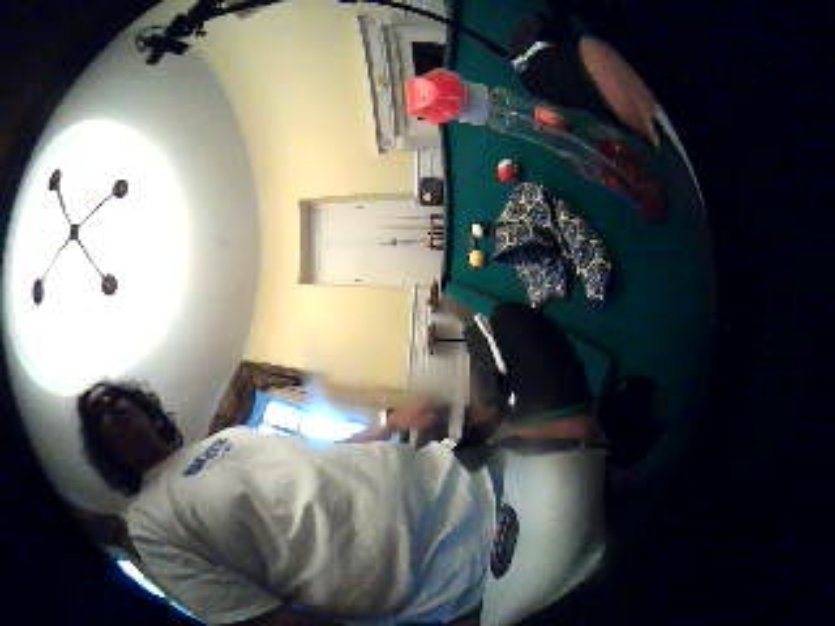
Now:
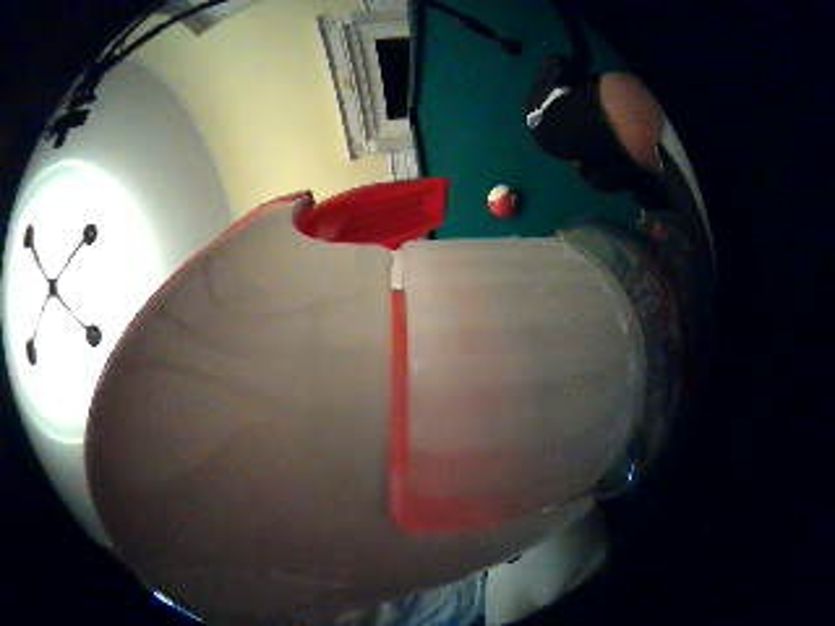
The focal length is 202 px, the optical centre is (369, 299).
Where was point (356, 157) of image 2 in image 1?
[383, 151]
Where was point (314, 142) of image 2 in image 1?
[345, 133]
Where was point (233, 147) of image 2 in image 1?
[266, 129]
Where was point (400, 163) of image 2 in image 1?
[426, 160]
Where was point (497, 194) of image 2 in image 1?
[503, 163]
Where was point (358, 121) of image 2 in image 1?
[389, 117]
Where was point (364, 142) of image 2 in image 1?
[392, 137]
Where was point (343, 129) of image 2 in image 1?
[373, 124]
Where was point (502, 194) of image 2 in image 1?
[507, 163]
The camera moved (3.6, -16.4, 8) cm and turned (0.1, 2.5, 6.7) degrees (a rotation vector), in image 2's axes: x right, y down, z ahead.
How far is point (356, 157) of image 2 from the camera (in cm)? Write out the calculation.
In image 1: (383, 151)
Lens distortion: too large to triangulate
Depth: about 235.8 cm
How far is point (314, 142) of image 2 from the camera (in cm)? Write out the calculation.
In image 1: (345, 133)
Lens distortion: too large to triangulate
Depth: about 223.9 cm
